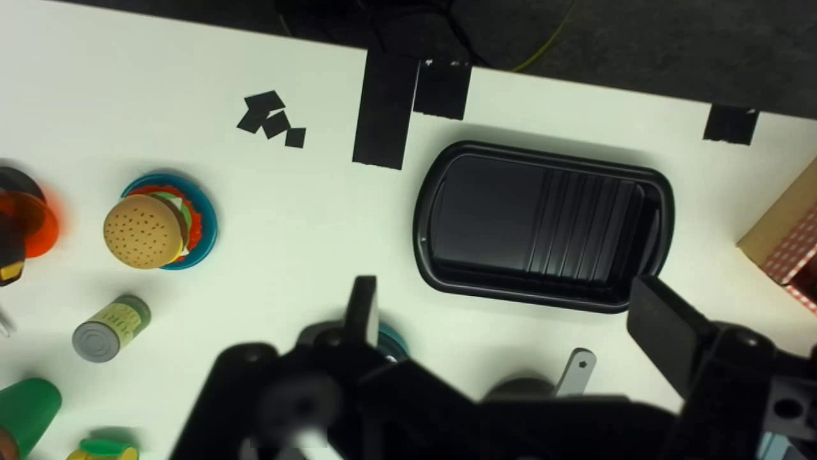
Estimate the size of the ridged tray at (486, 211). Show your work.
Physical size ≈ 25.5 cm
Edges: (415, 209), (668, 248)
Size in pixels = √((668 − 415)² + (248 − 209)²) = 256 px
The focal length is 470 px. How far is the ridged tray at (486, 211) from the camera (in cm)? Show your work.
Depth = focal length × physical size / size in pixels = 470 × 25.5 / 256 = 46.8 cm
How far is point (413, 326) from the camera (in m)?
0.52
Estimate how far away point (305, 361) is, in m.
0.11
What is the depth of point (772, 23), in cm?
119.7
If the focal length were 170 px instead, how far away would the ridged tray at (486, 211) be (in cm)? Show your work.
Depth = focal length × physical size / size in pixels = 170 × 25.5 / 256 = 16.9 cm
